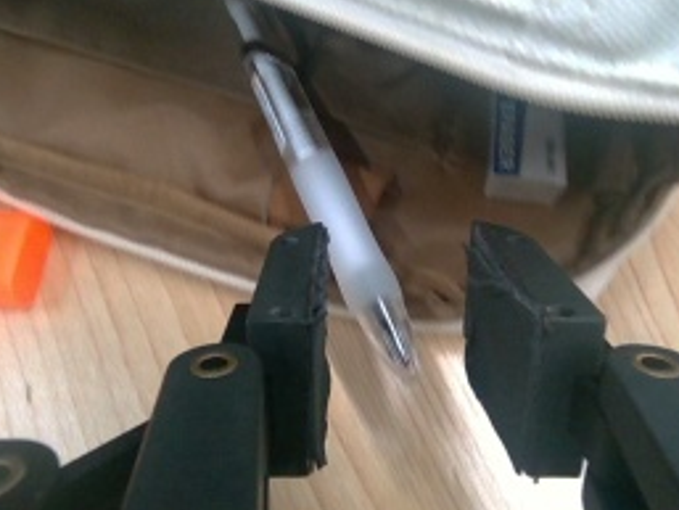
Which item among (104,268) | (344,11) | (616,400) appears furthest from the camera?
(104,268)

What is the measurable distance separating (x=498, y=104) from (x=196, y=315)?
3.76 inches

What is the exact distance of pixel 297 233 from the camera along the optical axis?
3.73 inches

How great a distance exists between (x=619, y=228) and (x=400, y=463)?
77 millimetres

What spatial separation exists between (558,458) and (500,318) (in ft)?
0.066

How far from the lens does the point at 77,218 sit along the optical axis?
148mm

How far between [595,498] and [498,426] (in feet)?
0.059

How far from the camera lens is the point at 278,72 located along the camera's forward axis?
13.6cm

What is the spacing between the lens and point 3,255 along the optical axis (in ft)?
0.467

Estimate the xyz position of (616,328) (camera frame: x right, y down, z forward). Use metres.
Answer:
(0.068, 0.018, 0.140)

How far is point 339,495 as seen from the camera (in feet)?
0.426

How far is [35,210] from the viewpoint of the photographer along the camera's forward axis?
14.8cm

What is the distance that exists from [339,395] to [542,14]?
0.306ft

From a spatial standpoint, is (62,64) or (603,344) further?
(62,64)

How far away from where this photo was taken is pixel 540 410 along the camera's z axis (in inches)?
2.96

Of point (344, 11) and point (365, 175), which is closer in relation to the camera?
point (344, 11)

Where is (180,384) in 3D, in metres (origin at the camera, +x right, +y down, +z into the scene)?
(-0.018, 0.015, 0.067)

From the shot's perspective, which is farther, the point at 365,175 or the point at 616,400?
the point at 365,175

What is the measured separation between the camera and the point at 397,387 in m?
0.138

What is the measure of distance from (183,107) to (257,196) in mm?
36

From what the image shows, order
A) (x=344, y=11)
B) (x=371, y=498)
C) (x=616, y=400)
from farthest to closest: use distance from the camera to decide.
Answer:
(x=371, y=498)
(x=344, y=11)
(x=616, y=400)

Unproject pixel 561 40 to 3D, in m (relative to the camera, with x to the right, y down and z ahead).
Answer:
(0.032, -0.031, 0.082)

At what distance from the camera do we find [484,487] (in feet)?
0.422
